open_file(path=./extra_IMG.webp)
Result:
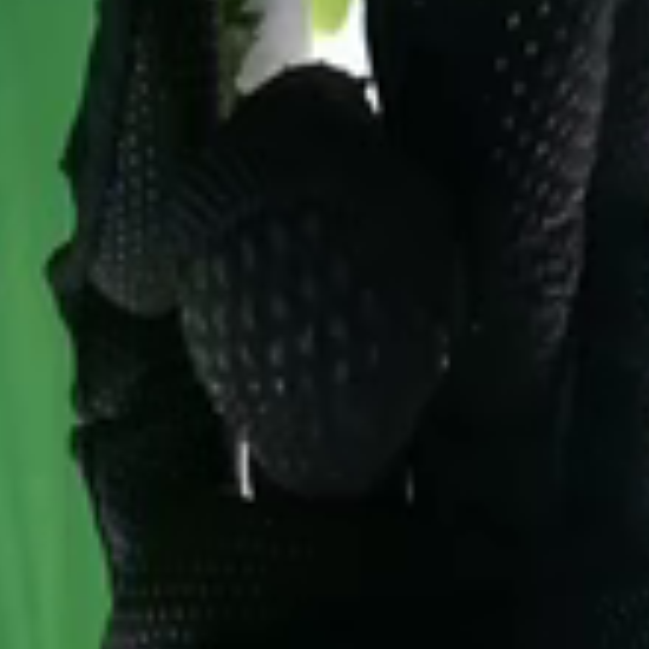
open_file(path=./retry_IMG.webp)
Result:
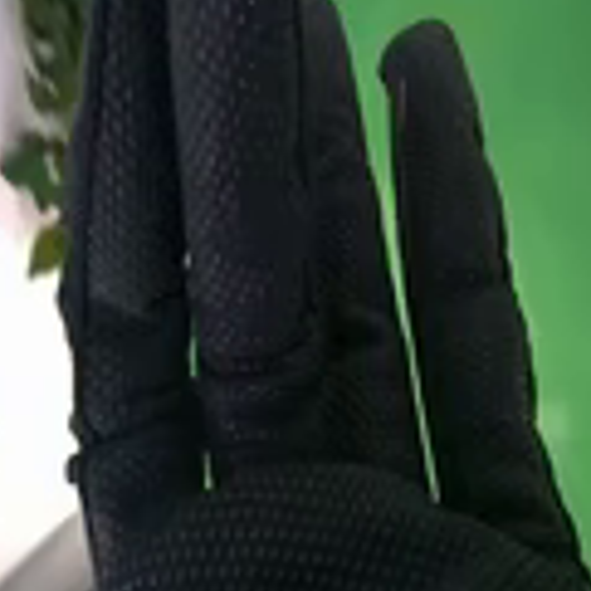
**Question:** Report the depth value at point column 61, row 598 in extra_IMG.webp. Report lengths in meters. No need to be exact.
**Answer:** About 1.6 metres.

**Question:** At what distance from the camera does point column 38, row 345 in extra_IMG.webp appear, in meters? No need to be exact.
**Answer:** Depth: 1.5 metres.

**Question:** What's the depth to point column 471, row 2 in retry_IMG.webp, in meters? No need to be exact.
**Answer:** 1.0 metres.

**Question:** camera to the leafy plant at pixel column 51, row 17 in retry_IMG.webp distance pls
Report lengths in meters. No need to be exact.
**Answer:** Depth: 2.7 metres.

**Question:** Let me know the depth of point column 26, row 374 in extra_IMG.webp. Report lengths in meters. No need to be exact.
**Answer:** Maybe 1.5 metres.

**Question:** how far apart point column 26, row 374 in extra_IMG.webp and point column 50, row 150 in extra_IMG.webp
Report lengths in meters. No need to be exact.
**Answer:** Straight line: 0.3 metres.

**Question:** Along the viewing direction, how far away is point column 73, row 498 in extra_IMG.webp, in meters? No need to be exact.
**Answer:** Around 1.6 metres.

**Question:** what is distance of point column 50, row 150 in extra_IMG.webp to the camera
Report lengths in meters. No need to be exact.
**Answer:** It's roughly 1.4 metres from the lens.

